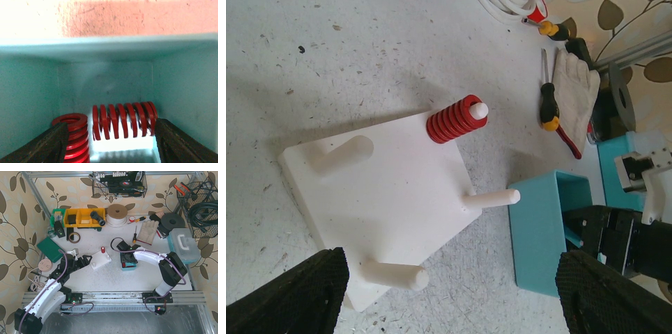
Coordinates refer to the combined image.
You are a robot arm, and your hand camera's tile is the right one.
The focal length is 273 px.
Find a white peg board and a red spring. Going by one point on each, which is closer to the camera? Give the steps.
White peg board: pixel (386, 202), depth: about 21.2 cm
Red spring: pixel (456, 119), depth: about 23.5 cm
Depths: 21.2 < 23.5
Closer: white peg board
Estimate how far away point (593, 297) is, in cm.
8.1
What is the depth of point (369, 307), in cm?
20.2
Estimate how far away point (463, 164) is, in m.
0.28
